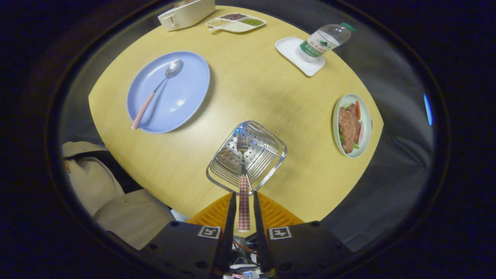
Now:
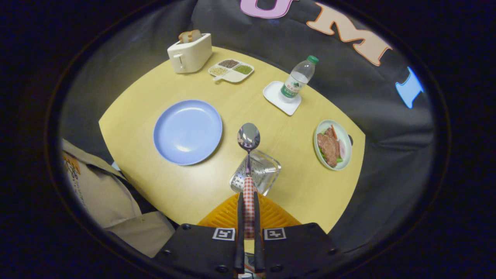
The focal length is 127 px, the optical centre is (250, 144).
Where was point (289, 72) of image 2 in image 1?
[311, 32]
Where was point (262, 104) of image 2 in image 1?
[273, 56]
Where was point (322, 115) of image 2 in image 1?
[348, 87]
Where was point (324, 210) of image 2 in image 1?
[322, 199]
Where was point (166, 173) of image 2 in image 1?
[144, 143]
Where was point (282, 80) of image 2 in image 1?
[302, 37]
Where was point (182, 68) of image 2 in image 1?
[173, 25]
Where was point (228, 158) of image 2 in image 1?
[218, 121]
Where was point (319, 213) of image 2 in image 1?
[316, 202]
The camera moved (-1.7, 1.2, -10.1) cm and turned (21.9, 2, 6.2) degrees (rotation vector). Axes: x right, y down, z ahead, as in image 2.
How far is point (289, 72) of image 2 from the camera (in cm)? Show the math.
Match in image 1: (311, 32)
Lens distortion: too large to triangulate
Depth by eye ≈ 53.9 cm
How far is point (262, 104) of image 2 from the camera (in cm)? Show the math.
Match in image 1: (273, 56)
Lens distortion: too large to triangulate
Depth by eye ≈ 41.9 cm
